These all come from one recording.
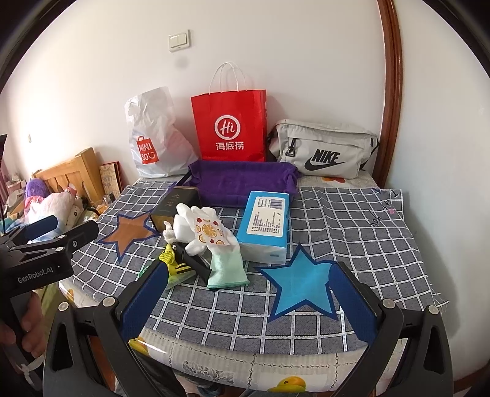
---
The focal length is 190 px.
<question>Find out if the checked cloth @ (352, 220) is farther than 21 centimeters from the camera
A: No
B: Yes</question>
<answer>B</answer>
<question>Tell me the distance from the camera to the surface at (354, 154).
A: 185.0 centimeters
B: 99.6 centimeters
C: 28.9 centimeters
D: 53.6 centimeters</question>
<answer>D</answer>
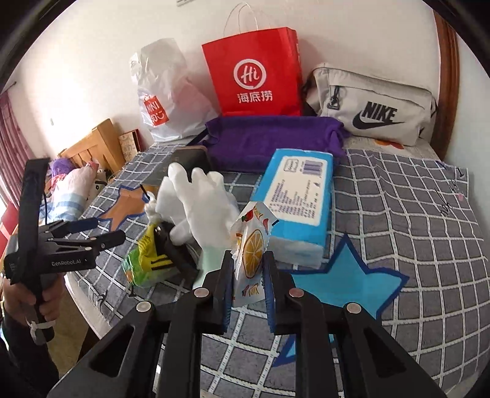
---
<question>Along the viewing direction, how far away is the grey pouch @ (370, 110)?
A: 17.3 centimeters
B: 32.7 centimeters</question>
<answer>B</answer>
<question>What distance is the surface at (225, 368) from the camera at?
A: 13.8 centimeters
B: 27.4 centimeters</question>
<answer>A</answer>
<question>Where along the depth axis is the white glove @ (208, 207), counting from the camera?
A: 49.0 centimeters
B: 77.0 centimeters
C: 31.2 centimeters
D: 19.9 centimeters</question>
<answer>D</answer>
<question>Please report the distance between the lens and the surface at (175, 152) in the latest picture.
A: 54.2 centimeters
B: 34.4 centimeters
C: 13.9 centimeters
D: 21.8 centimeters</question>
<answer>B</answer>
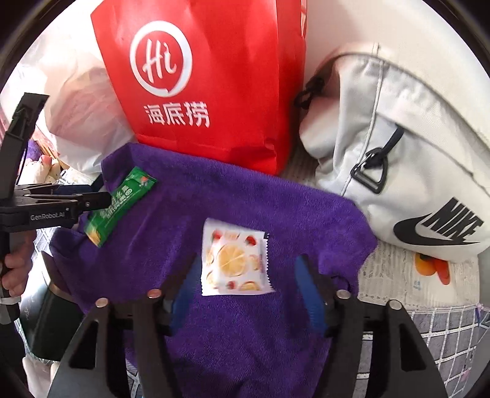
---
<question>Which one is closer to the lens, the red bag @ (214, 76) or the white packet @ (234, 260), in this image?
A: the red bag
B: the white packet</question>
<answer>A</answer>
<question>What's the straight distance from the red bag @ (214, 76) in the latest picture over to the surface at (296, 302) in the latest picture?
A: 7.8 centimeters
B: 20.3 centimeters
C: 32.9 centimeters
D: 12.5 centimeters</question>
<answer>B</answer>
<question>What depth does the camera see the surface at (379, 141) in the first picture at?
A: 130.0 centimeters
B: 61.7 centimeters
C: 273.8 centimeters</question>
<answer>B</answer>
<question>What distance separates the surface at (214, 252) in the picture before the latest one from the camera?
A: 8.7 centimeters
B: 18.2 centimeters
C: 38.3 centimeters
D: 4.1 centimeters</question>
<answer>B</answer>
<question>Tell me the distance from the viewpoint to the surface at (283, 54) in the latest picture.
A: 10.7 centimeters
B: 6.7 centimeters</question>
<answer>A</answer>
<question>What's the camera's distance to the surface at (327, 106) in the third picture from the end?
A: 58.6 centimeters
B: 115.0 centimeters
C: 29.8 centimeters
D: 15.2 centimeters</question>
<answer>A</answer>
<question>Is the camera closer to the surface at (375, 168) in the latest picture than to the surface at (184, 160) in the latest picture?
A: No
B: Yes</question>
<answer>B</answer>
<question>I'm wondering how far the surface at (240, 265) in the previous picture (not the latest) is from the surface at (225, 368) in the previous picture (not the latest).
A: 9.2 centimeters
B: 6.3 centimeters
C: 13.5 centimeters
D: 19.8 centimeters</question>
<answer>C</answer>
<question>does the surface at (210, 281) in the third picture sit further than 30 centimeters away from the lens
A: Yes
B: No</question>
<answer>B</answer>
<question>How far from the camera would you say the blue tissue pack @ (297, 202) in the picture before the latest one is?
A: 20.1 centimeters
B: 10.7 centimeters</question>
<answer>A</answer>
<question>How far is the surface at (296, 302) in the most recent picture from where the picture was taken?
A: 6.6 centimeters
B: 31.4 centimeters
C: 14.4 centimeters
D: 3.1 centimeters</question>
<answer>C</answer>
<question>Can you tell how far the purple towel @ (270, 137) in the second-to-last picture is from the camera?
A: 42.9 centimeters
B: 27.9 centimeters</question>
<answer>A</answer>
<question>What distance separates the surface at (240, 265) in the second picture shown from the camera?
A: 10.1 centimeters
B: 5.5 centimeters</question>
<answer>A</answer>
